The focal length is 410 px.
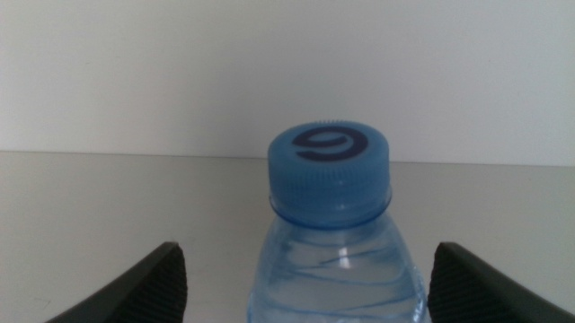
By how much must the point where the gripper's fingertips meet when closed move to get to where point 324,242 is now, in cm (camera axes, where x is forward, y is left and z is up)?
(19.9, -2.3, -3.2)

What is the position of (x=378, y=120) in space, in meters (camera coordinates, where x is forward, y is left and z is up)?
(0.393, -0.088, 0.039)

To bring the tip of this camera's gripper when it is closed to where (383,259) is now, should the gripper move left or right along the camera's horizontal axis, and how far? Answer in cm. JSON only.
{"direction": "right", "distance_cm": 6.3}

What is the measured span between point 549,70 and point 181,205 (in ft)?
1.108

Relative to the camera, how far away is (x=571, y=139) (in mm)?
363

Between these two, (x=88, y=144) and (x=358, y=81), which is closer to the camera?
(x=358, y=81)

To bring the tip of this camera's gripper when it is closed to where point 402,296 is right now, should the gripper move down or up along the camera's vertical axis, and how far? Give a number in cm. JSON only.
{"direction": "down", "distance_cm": 5.7}

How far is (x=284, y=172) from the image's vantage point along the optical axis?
399 mm

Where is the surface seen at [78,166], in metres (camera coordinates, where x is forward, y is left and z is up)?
(0.468, 0.239, -0.006)

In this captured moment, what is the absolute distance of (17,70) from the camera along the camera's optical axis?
18.05 inches

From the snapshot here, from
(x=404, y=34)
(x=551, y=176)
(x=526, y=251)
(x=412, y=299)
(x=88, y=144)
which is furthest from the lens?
(x=88, y=144)

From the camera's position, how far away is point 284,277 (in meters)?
0.288

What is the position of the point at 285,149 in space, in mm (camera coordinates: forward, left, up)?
(418, 2, 12)

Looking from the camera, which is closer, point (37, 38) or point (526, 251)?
point (526, 251)

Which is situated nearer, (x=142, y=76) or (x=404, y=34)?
(x=404, y=34)

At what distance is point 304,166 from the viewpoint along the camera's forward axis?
1.310 ft

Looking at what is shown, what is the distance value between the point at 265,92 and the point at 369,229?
168 mm

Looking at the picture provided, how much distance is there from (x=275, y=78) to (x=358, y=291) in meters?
0.212

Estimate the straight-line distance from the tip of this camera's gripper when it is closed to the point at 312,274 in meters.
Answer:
0.179

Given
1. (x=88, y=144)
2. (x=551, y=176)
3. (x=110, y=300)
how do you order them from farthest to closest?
(x=88, y=144), (x=551, y=176), (x=110, y=300)

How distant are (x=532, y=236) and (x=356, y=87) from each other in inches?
7.37

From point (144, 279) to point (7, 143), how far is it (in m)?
0.549

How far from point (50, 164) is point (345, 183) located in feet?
1.136

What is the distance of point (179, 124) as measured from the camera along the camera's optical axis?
44.6cm

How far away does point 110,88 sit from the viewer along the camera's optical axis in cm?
44.1

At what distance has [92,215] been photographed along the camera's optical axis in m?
0.377

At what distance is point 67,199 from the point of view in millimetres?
407
